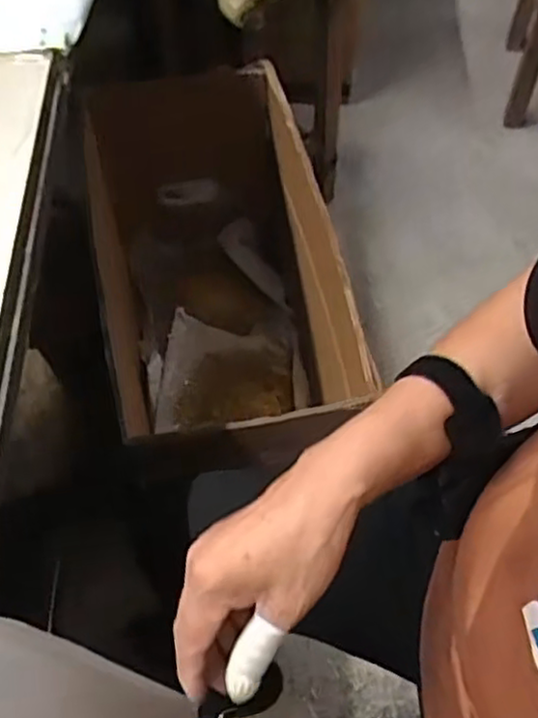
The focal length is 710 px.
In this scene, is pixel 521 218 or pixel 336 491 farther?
pixel 521 218

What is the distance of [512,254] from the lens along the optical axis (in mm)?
1507

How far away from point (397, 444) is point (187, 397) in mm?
834

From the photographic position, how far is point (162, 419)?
117.0cm

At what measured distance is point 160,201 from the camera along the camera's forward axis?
4.345ft

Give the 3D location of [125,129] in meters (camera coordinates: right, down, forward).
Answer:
(-0.228, -0.353, 1.167)

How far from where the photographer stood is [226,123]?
121.7cm

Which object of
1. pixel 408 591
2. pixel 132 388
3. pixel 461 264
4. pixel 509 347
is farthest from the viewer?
pixel 461 264

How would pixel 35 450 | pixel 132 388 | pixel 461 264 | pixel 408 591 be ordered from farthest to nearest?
pixel 461 264 → pixel 132 388 → pixel 35 450 → pixel 408 591

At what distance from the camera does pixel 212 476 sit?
67.0 cm

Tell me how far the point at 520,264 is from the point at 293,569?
130.0cm

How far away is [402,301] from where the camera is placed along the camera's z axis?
4.651ft

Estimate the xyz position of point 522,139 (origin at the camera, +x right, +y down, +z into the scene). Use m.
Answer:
(0.583, -0.494, 1.731)

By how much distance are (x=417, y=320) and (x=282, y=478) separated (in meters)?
1.069

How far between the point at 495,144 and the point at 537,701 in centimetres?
162.5

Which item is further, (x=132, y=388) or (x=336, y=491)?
(x=132, y=388)

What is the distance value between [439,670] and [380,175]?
1310mm

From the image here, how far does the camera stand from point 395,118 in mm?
1777

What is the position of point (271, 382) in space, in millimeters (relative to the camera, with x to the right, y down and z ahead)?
(4, 45, 1231)

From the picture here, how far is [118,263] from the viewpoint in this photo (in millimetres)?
1356

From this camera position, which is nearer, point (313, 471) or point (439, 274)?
point (313, 471)

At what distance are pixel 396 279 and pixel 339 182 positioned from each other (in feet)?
0.845

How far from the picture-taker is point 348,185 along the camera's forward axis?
5.056 ft
